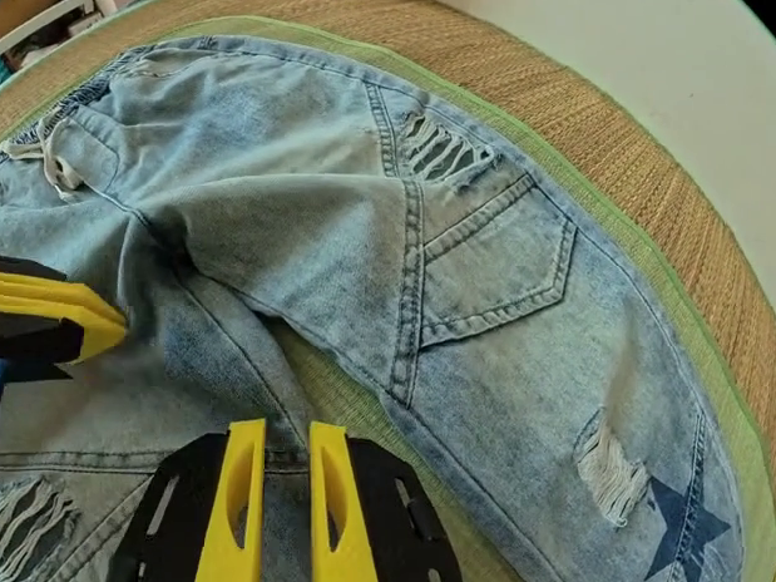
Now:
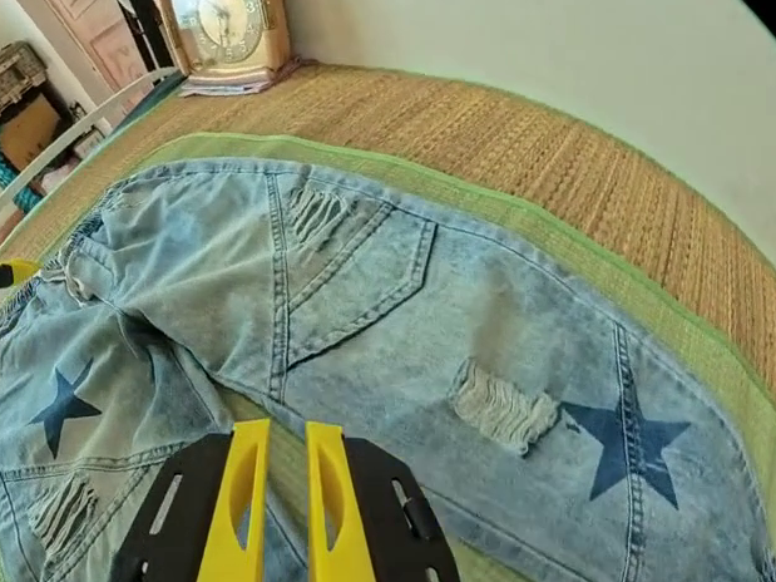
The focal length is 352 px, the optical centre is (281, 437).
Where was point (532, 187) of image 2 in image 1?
[652, 224]
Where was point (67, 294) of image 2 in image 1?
[42, 178]
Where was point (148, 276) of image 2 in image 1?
[179, 167]
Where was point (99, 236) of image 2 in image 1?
[103, 106]
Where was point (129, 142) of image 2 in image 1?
[152, 14]
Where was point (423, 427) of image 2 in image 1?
[553, 483]
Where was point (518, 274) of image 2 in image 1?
[644, 326]
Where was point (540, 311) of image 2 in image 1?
[654, 373]
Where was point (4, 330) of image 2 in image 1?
out of view
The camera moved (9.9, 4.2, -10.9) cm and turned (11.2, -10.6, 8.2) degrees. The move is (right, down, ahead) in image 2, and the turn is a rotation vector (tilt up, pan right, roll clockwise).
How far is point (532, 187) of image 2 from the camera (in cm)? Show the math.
In image 1: (652, 224)
Lens distortion: too large to triangulate
Estimated depth ≈ 27.6 cm
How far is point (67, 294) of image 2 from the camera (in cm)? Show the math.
In image 1: (42, 178)
Lens distortion: too large to triangulate
Estimated depth ≈ 42.3 cm
